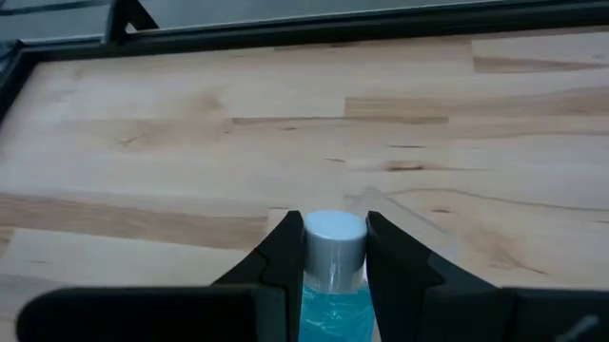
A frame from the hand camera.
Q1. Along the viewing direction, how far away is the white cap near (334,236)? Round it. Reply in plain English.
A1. Depth: 4 inches.

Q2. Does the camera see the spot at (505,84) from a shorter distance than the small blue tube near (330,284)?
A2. nope

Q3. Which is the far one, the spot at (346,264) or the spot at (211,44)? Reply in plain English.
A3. I'd go with the spot at (211,44).

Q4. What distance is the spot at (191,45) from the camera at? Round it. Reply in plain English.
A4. The spot at (191,45) sits about 14 inches away.

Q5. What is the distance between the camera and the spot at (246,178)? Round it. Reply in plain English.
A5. Around 11 inches.

